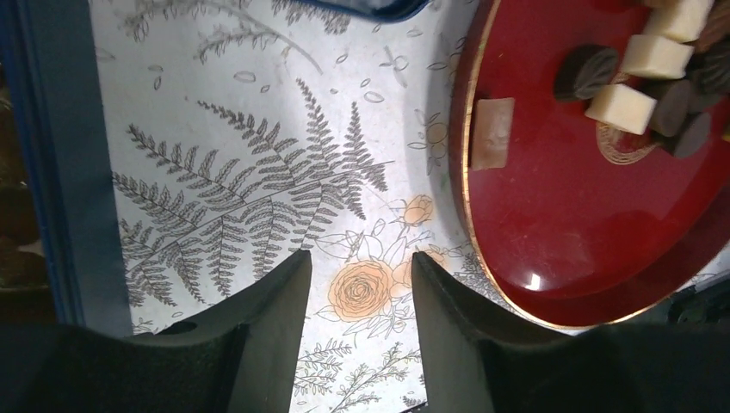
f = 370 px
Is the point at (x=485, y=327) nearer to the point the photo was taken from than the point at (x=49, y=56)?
Yes
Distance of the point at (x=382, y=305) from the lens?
22.5 cm
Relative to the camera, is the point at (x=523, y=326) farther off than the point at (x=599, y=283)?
No
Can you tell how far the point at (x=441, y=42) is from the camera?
18.1 cm
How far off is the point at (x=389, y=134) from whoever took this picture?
18.8 cm
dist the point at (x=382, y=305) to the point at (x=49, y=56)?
18.7 cm
